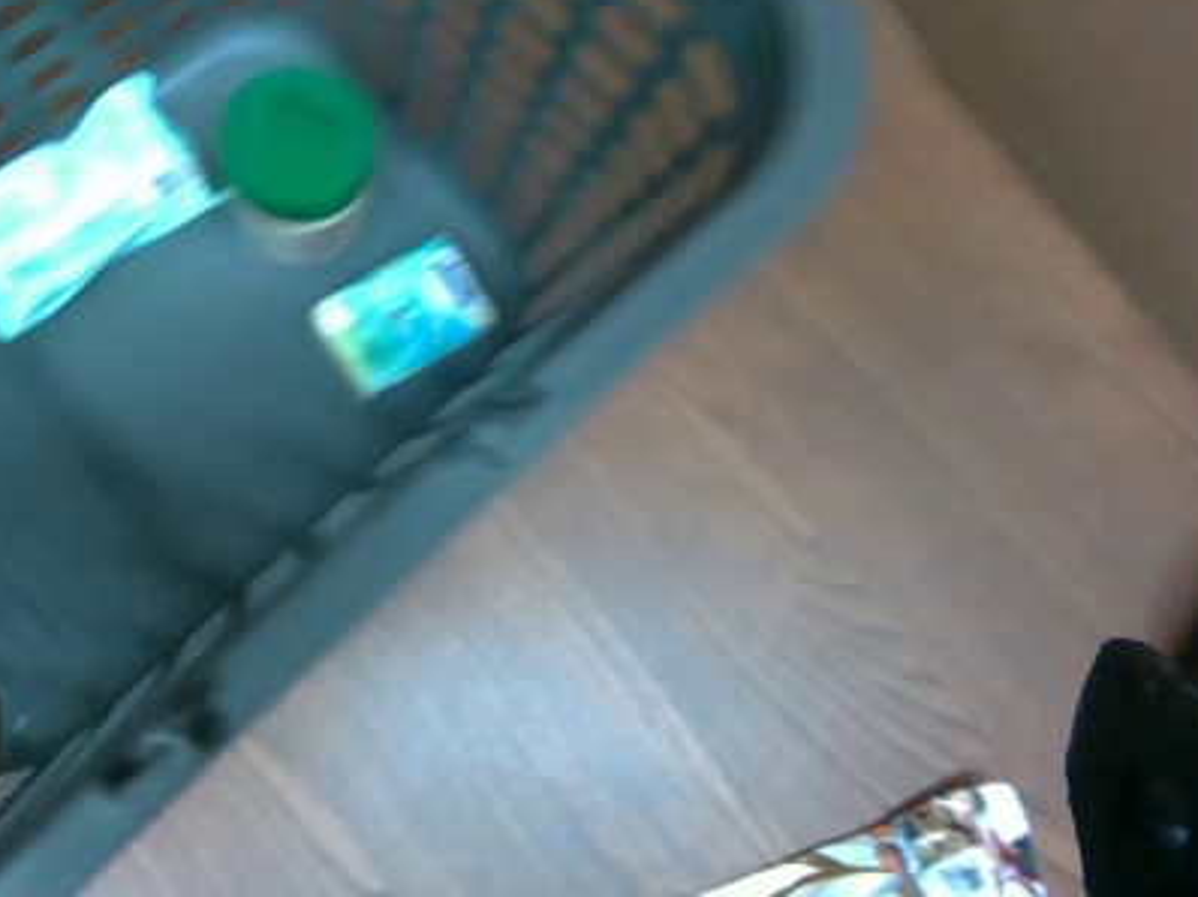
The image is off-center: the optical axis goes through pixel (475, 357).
<question>xyz of the green-lidded jar relative to the camera, in centimetres, axes x right, y down, z forward.</question>
<answer>(-7.5, -10.3, 42.1)</answer>
